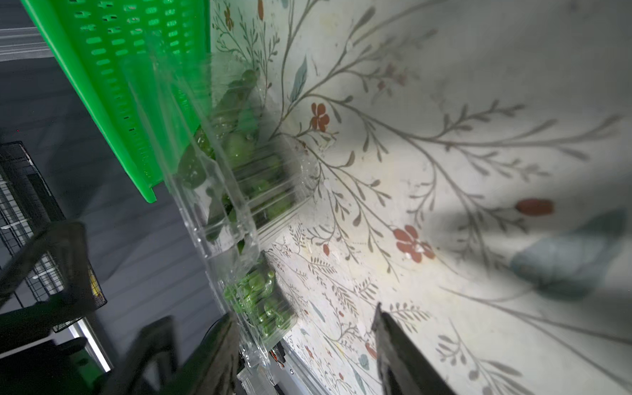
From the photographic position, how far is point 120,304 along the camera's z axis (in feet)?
2.168

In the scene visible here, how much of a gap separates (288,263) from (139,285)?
2.140 feet

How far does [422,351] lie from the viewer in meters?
0.141

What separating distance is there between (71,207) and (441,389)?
0.850 metres

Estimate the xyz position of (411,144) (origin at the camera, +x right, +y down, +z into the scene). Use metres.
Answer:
(0.037, -0.020, 0.095)

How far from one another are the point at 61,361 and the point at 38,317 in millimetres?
33

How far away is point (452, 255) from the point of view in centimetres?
10.1

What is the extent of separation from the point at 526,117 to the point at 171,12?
0.704ft

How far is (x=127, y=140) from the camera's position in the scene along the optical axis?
0.695 feet

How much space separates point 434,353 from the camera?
0.439 ft

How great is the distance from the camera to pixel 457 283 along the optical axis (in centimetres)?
10.4

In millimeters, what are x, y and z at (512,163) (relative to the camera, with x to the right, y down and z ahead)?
(58, -10, 72)

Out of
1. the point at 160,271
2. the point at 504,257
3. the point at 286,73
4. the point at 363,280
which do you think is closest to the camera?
the point at 504,257

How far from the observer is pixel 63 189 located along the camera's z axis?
587mm

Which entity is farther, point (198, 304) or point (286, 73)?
point (198, 304)

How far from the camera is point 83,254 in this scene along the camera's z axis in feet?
0.536

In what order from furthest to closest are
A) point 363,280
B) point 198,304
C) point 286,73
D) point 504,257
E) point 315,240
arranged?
1. point 198,304
2. point 315,240
3. point 363,280
4. point 286,73
5. point 504,257

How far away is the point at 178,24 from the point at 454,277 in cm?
23.3

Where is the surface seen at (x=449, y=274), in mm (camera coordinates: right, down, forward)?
(57, 30, 105)

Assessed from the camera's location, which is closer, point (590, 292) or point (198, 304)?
point (590, 292)

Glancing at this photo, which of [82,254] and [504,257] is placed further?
[82,254]

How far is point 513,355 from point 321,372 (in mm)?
290

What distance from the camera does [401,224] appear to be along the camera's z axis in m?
0.115
